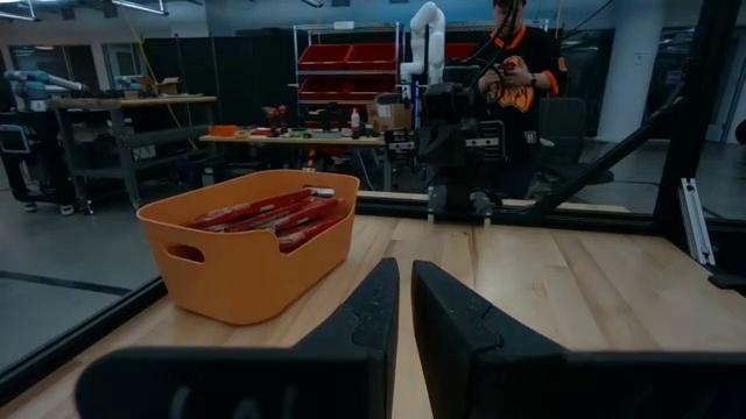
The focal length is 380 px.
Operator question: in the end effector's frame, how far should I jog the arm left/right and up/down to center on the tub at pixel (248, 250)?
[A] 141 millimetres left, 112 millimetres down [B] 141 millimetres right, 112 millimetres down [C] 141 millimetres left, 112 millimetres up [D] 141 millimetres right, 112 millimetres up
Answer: [A] 141 millimetres left, 112 millimetres down
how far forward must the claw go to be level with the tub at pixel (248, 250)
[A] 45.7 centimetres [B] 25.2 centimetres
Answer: [B] 25.2 centimetres
